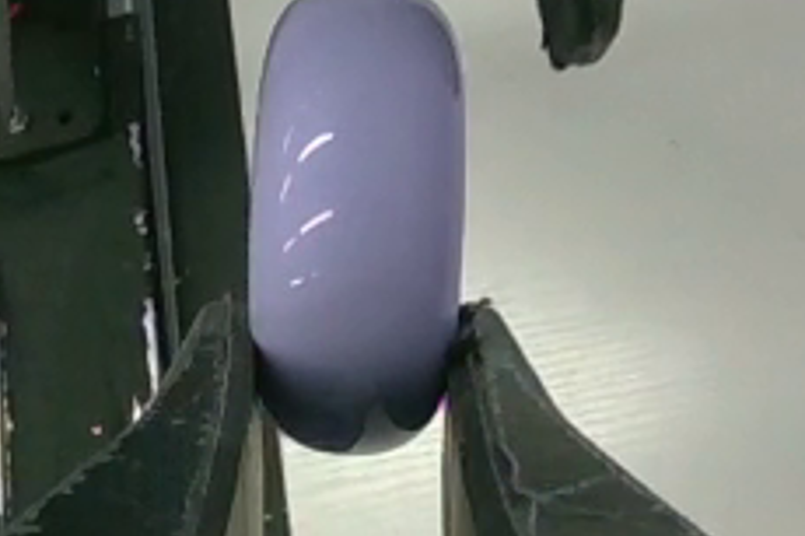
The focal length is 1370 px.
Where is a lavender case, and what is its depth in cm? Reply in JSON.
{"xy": [358, 215], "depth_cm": 12.0}
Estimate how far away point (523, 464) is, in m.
0.097
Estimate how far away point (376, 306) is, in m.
0.121
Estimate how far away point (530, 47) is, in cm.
47.4
